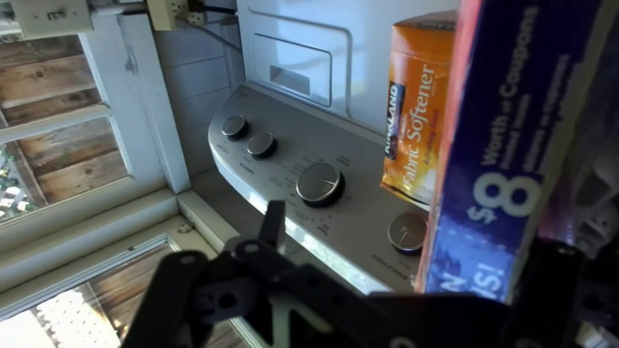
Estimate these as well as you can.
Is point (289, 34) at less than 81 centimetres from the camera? Yep
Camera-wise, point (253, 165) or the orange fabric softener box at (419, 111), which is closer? The orange fabric softener box at (419, 111)
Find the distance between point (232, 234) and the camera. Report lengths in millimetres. 787 millimetres
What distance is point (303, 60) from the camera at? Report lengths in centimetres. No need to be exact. 61 centimetres
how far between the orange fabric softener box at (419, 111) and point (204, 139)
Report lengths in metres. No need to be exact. 0.74 metres
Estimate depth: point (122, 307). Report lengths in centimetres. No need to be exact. 256 centimetres
